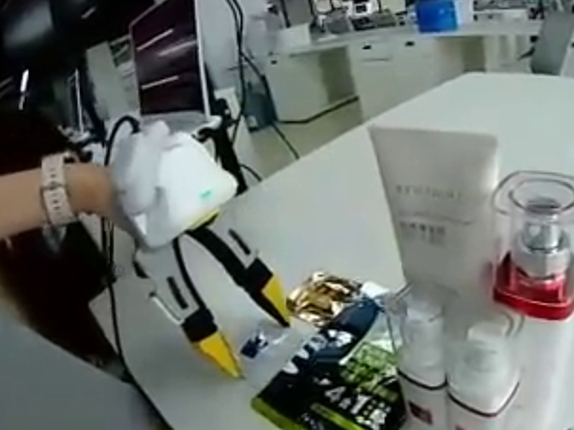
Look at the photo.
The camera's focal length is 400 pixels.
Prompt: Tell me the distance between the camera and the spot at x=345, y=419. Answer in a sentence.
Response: It's roughly 24.1 centimetres from the lens.

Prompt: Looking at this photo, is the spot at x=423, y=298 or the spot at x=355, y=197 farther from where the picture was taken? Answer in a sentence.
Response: The spot at x=355, y=197 lies farther out.

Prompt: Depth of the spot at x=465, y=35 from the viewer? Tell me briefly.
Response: Somewhere near 216.3 centimetres.

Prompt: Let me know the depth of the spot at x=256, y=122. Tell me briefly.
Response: 385.4 centimetres from the camera.

